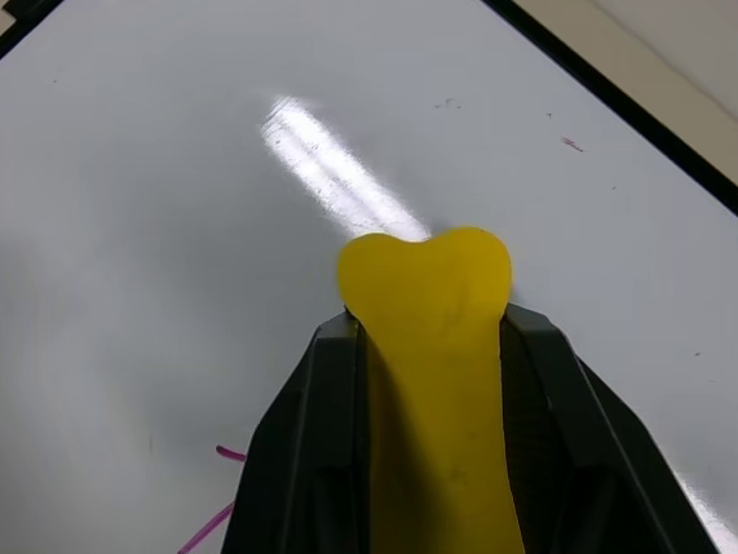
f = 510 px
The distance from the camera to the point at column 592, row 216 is 115 millimetres.
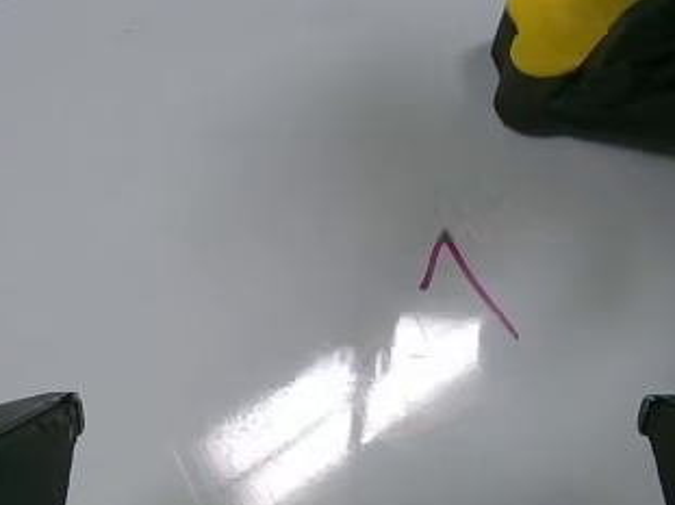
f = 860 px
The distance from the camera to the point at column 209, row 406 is 168 millimetres.
